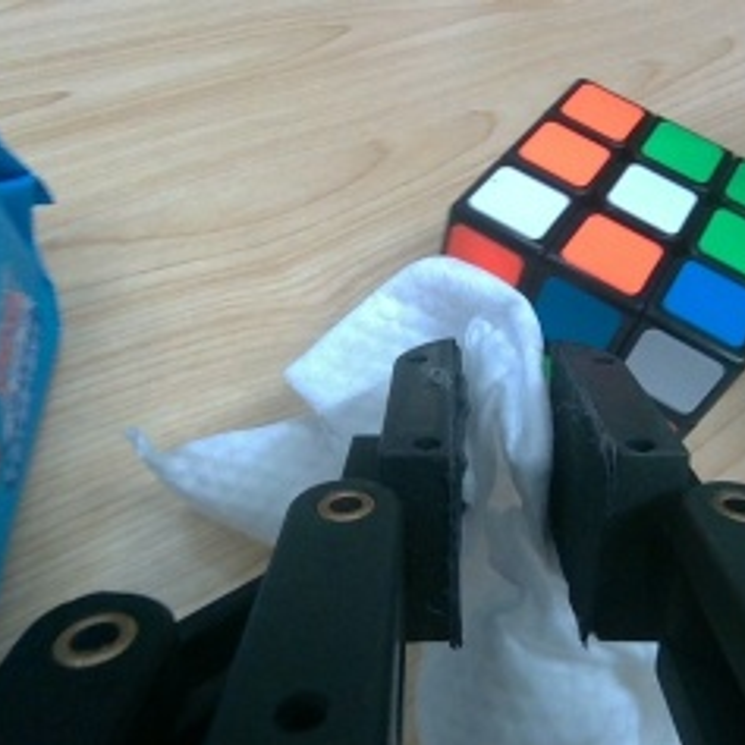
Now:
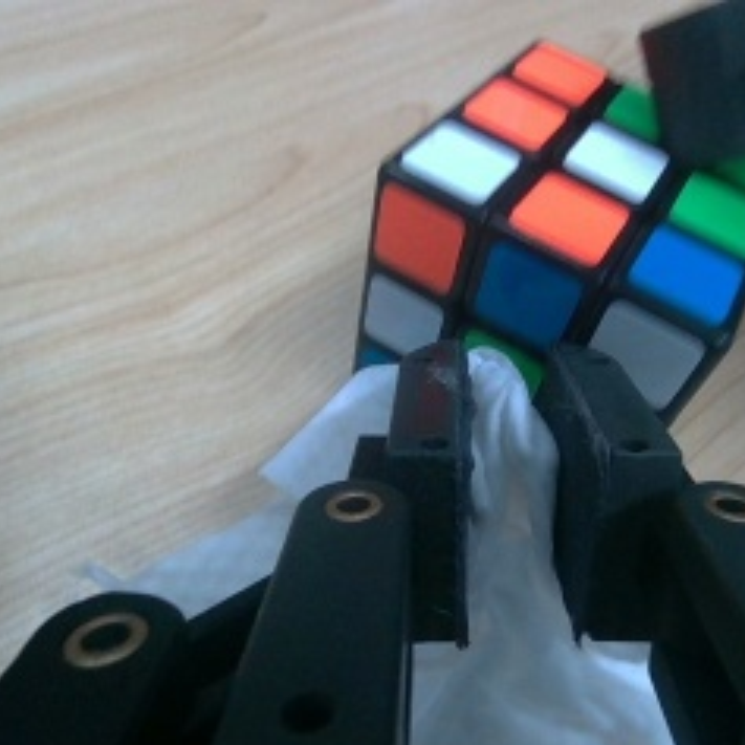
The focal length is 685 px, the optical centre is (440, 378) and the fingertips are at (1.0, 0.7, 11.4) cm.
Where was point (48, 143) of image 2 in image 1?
[164, 123]
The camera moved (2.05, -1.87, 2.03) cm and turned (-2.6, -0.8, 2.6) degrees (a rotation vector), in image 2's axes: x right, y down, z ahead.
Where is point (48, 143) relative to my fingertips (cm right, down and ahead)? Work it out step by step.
Same point in image 1: (164, 123)
Lens distortion: small
Corrected for the turn = (164, 123) rotated by (2.6, 0.8, -2.6) degrees = (158, 101)
Shift in x = 158 - 48 = 110 px
Pixels from centre = 158 - 440 = -282 px
Depth = (focal length × move right - pixels from centre × move ahead) / shift = (685 × 2.05 - (-282) × 2.03) / 110 = (1404.25 - (-572.46)) / 110 = 1976.71 / 110 = 18.0 cm
Right of the camera = (x - centre x) × depth / focal length = (48 - 440) × 18.0 / 685 = -10.3 cm
Down from the camera = (y - centre y) × depth / focal length = (143 - 378) × 18.0 / 685 = -6.2 cm
From the fingertips = (right, down, depth) - fingertips = (-10.3, -6.2, 18.0) - (1.0, 0.7, 11.4) = (-11.3, -6.9, 6.6) cm
Would closing now pinch that exact spot? no
